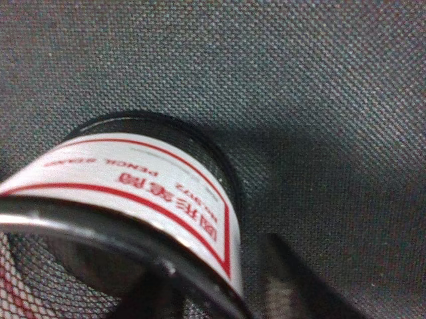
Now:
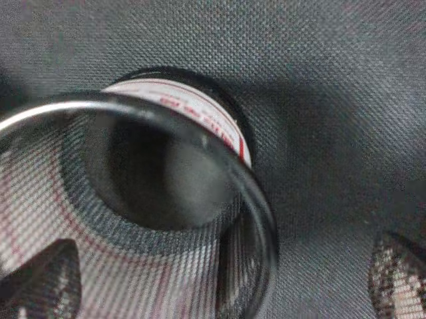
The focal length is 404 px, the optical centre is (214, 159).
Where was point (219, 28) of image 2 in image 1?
[200, 67]
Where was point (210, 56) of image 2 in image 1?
[189, 98]
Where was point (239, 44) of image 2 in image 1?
[224, 85]
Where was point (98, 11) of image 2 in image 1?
[57, 48]
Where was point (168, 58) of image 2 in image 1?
[141, 100]
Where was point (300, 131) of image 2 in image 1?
[295, 183]
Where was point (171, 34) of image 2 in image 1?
[144, 74]
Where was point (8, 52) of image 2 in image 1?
out of view
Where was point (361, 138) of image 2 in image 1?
[366, 191]
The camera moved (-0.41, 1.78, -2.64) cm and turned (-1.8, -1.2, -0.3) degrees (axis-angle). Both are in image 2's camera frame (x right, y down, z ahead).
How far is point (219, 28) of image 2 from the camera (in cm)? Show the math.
Same point in image 1: (200, 67)
Lens distortion: small
Without the rotation = (200, 67) rotated by (1.8, 1.2, 0.3) degrees = (209, 54)
Parallax in y = 54 - 28 = 26 px
Pixels from centre = 54 - 159 = -105 px
Depth = (focal length * move down - pixels from centre * move ahead) / parallax = (404 * 1.78 - (-105) * (-2.64)) / 26 = (719.12 - 277.2) / 26 = 441.92 / 26 = 17.0 cm
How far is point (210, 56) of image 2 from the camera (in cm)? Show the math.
Same point in image 1: (189, 98)
Lens distortion: small
Without the rotation = (189, 98) rotated by (1.8, 1.2, 0.3) degrees = (198, 85)
Parallax in y = 85 - 56 = 29 px
Pixels from centre = 85 - 159 = -74 px
Depth = (focal length * move down - pixels from centre * move ahead) / parallax = (404 * 1.78 - (-74) * (-2.64)) / 29 = (719.12 - 195.36) / 29 = 523.76 / 29 = 18.1 cm
